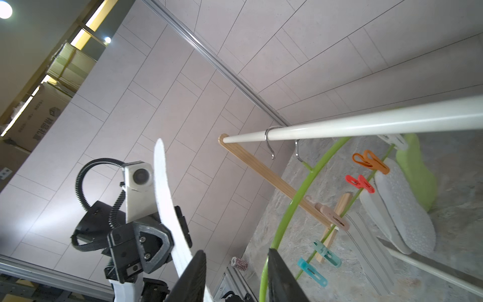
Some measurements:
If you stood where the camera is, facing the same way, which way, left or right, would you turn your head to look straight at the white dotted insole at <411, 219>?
Right.
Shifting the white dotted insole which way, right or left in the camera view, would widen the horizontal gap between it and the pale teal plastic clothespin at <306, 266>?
Right.
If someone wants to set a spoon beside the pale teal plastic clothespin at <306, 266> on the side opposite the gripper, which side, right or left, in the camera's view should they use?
Right.
